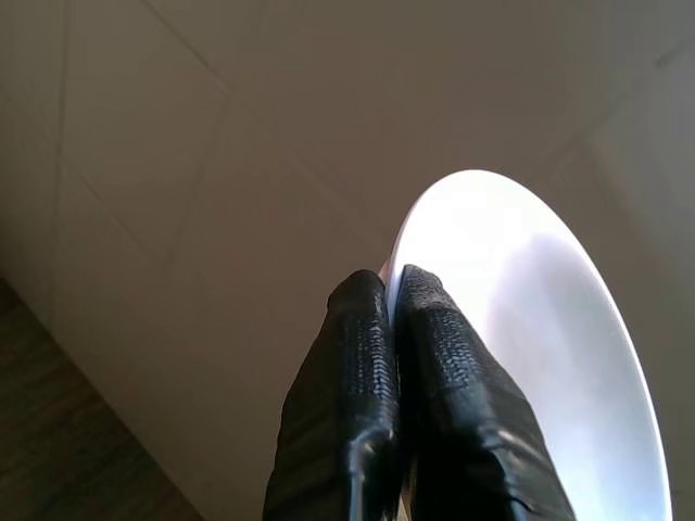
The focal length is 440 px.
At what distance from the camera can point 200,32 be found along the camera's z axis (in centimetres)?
29.6

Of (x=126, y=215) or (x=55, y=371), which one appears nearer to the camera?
(x=126, y=215)

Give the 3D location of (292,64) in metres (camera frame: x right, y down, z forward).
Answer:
(-0.033, -0.115, 0.265)

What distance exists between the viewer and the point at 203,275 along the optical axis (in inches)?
16.59

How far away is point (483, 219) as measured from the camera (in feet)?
0.526

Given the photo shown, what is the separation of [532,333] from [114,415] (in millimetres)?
911

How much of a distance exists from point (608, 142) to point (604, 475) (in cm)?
13.6

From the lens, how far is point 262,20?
264 mm

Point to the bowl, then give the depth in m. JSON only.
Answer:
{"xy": [532, 337], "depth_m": 0.181}

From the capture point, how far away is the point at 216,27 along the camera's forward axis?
0.941ft

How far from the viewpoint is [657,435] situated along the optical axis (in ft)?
0.565

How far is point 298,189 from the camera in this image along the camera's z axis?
30.5cm

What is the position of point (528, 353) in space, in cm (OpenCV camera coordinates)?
(7.4, 4.1, 18.1)

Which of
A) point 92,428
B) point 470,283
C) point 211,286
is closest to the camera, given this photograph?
point 470,283

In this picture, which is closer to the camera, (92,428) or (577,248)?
(577,248)

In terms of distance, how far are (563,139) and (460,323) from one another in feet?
0.535

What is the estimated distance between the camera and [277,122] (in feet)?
0.955

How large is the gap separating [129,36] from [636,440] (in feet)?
1.337
